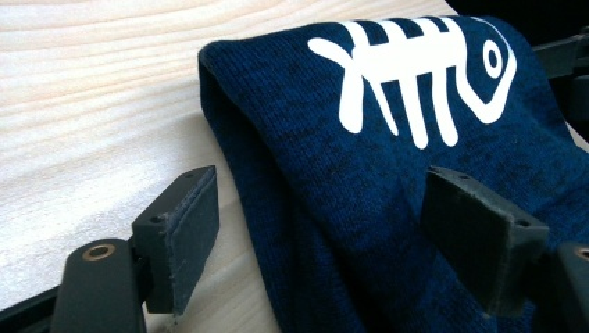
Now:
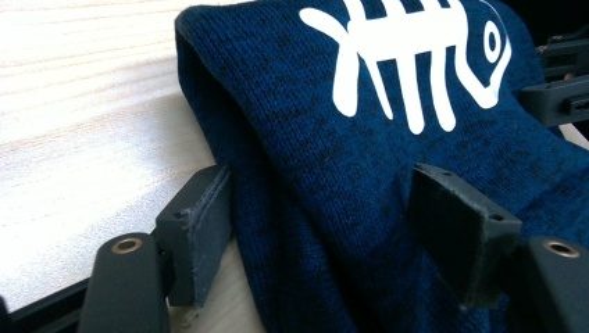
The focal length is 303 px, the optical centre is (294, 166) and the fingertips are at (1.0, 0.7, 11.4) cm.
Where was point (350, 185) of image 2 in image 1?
[355, 196]
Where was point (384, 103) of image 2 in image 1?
[388, 120]
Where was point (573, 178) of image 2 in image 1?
[579, 190]
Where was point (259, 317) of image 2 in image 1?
[276, 321]
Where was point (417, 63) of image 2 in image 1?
[419, 83]
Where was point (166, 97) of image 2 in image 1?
[189, 120]
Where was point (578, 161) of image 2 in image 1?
[585, 173]
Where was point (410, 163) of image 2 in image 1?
[418, 174]
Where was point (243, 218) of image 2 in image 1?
[260, 230]
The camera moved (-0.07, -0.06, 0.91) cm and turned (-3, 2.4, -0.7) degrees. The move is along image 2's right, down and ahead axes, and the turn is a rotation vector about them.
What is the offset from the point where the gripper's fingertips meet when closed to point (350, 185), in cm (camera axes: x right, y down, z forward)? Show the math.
In image 1: (355, 196)
Lens distortion: small
Without the rotation = (355, 196) rotated by (3, -2.4, 0.7) degrees = (341, 181)
Parallax in x = 341 − 350 = -9 px, too small to triangulate
Depth by eye ≈ 7.7 cm
Right of the camera = (x − centre x) × depth / focal length = (350 − 294) × 7.7 / 303 = 1.4 cm
Down from the camera = (y − centre y) × depth / focal length = (185 − 166) × 7.7 / 303 = 0.5 cm
From the fingertips = (right, down, depth) − fingertips = (1.4, 0.5, 7.7) − (1.0, 0.7, 11.4) = (0.4, -0.2, -3.7) cm
Between the fingers? maybe
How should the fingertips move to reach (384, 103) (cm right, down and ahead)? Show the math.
In image 1: (388, 120)
Lens distortion: small
Without the rotation = (388, 120) rotated by (3, -2.4, 0.7) degrees = (376, 105)
Parallax in x = 376 − 384 = -8 px, too small to triangulate
Depth by eye ≈ 11.0 cm
Right of the camera = (x − centre x) × depth / focal length = (384 − 294) × 11.0 / 303 = 3.3 cm
Down from the camera = (y − centre y) × depth / focal length = (103 − 166) × 11.0 / 303 = -2.3 cm
From the fingertips = (right, down, depth) − fingertips = (3.3, -2.3, 11.0) − (1.0, 0.7, 11.4) = (2.3, -3.0, -0.4) cm
Between the fingers? no
